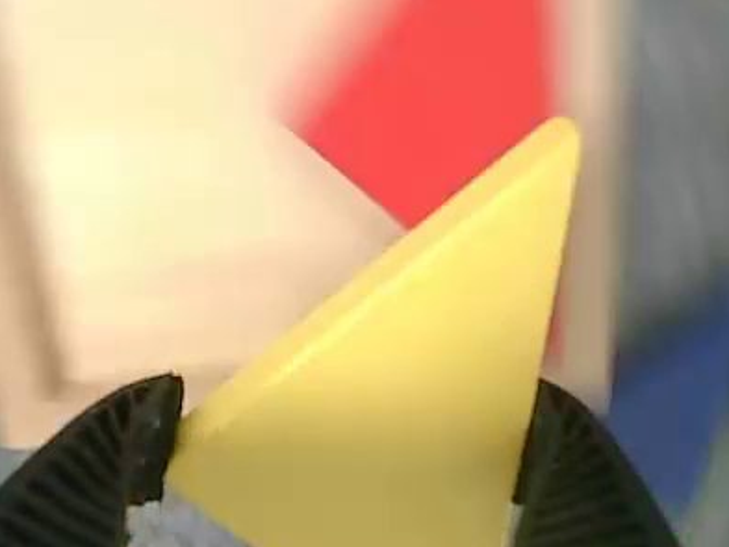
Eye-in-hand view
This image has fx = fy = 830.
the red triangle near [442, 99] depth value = 157 millimetres
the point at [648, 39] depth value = 163 millimetres
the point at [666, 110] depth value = 168 millimetres
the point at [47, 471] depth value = 98 millimetres
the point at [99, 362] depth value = 169 millimetres
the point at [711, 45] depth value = 165 millimetres
